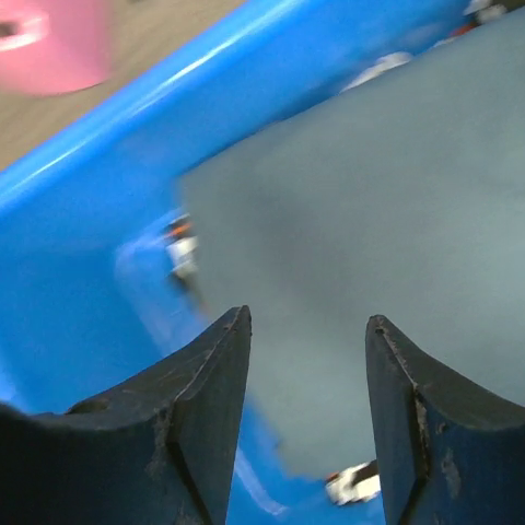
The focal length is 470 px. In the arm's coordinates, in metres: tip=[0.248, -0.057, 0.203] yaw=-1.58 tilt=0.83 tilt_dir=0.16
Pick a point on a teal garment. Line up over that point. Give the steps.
Teal garment: pixel (427, 207)
Spot straight below the gripper: (350, 277)
Gap right in the picture ≈ 0.044 m
Gap up in the picture ≈ 0.041 m
Picture right, in the arm's axes = (cos(yaw), sin(yaw)) = (cos(-1.58), sin(-1.58)) = (-0.009, -1.000)
Picture up, in the arm's axes = (-sin(yaw), cos(yaw)) = (1.000, -0.009)
Move = gap right × picture right + gap up × picture up = 0.044 × (-0.009, -1.000) + 0.041 × (1.000, -0.009) = (0.041, -0.044) m
Goal = tip + move = (0.248, -0.057) + (0.041, -0.044) = (0.289, -0.101) m
Distance to move = √(0.041² + (-0.044)²) = 0.060 m
Lined up already (within 0.02 m)? 0.060 ≥ 0.02, so no
